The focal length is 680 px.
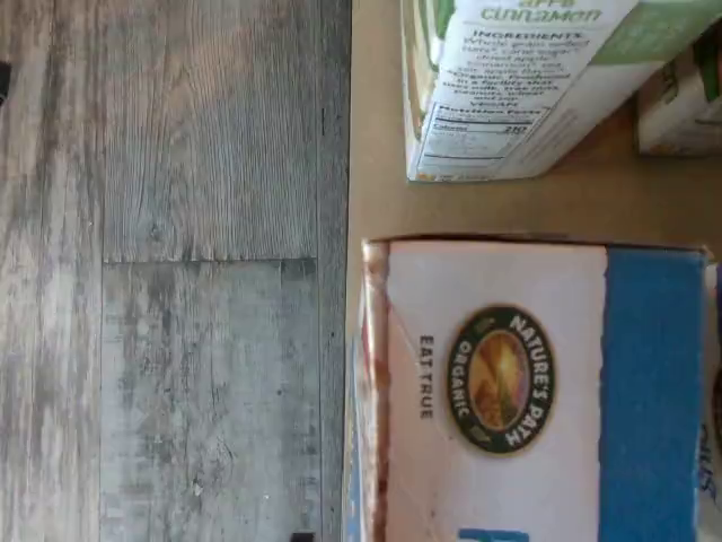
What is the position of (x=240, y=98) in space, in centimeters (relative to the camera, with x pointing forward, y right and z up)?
(42.6, -8.1, 11.5)

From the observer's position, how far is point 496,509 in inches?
5.28

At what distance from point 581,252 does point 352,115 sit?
227 millimetres

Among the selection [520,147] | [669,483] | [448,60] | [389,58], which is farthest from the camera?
[389,58]

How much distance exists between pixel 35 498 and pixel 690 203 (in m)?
0.404

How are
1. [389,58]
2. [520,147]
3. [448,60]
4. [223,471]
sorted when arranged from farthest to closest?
[223,471] > [389,58] > [520,147] > [448,60]

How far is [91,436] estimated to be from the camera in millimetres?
415

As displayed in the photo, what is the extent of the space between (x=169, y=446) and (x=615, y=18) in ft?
1.152

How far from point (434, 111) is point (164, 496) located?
301 millimetres

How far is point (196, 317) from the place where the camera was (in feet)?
1.369

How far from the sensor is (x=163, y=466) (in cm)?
41.2

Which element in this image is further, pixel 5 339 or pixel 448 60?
pixel 5 339

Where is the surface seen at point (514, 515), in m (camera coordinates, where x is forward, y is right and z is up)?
(0.134, 0.028, -0.045)

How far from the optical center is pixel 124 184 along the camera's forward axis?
425mm

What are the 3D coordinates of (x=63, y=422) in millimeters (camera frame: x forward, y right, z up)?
(417, -187, -85)

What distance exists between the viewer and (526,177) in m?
0.331

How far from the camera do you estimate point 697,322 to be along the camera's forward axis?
132mm

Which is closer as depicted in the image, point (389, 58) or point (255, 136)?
point (389, 58)

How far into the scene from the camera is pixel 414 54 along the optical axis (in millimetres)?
225

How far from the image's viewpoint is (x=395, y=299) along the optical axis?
13.3 cm

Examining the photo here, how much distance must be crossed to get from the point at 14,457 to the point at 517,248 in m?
0.392

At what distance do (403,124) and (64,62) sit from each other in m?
0.239

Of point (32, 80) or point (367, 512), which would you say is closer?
point (367, 512)
